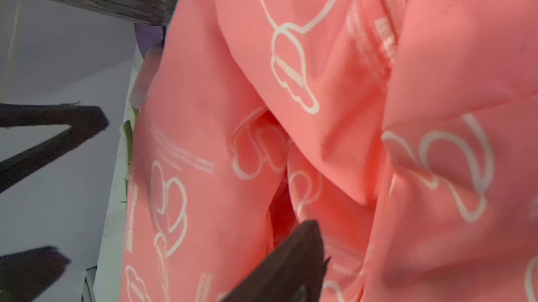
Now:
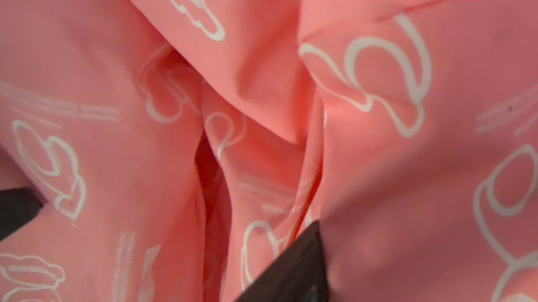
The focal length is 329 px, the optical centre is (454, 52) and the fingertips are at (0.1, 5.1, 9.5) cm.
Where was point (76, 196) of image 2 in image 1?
[177, 232]
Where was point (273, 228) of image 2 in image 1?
[342, 289]
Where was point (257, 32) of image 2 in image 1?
[343, 107]
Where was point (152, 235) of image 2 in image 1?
[223, 282]
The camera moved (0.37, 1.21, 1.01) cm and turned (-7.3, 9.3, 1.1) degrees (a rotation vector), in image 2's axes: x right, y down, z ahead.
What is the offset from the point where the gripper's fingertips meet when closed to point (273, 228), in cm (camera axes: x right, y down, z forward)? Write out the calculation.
Match in image 1: (342, 289)
Lens distortion: small
Without the rotation = (342, 289) rotated by (7.3, -9.3, -1.1) degrees = (295, 246)
Parallax in x = 295 - 273 = 22 px
Pixels from centre = 295 - 454 = -159 px
Depth = (focal length * move right - pixels from centre * move ahead) / parallax = (329 * 0.37 - (-159) * 1.01) / 22 = (121.73 - (-160.59)) / 22 = 282.32 / 22 = 12.8 cm
Right of the camera: about -7.0 cm
Down from the camera: about 6.4 cm
From the fingertips = (right, down, depth) - fingertips = (-7.0, 6.4, 12.8) - (0.1, 5.1, 9.5) = (-7.1, 1.3, 3.3) cm
Would closing now pinch that exact spot? no
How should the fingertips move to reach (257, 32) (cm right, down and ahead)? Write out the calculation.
Match in image 1: (343, 107)
Lens distortion: small, but non-square pixels can throw off triangulation
Depth by eye: about 10.6 cm
Right of the camera = (x - centre x) * depth / focal length = (257 - 454) * 10.6 / 329 = -6.3 cm
Down from the camera = (y - centre y) * depth / focal length = (32 - 52) * 10.6 / 329 = -0.6 cm
From the fingertips = (right, down, depth) - fingertips = (-6.3, -0.6, 10.6) - (0.1, 5.1, 9.5) = (-6.4, -5.7, 1.1) cm
Would closing now pinch that exact spot? no
